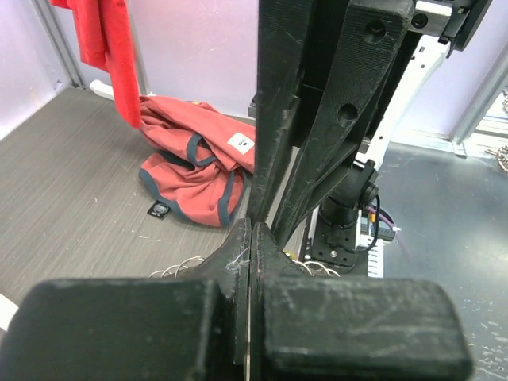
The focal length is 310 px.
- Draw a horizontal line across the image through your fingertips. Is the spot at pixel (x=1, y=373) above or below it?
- The spot at pixel (x=1, y=373) appears below the fingertips in the image.
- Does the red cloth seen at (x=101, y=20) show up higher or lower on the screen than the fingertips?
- The red cloth seen at (x=101, y=20) is higher in the photo.
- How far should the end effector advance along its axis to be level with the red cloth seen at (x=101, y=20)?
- Roughly 0.376m ahead of the tips.
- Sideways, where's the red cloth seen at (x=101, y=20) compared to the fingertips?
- I'd say 0.213m left.
